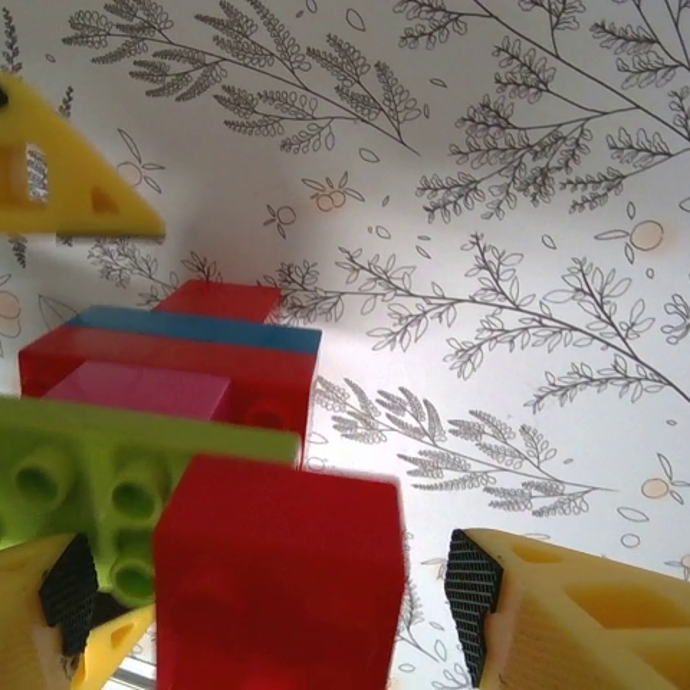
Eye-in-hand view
If a printed copy of the photo were rotated by 180 degrees twice, where would the lime-green brick at 19,470 be, left or right?
left
Tracing a straight line with your finger from the red block at 281,578 toward the lime-green brick at 19,470, do you move left or right?
left
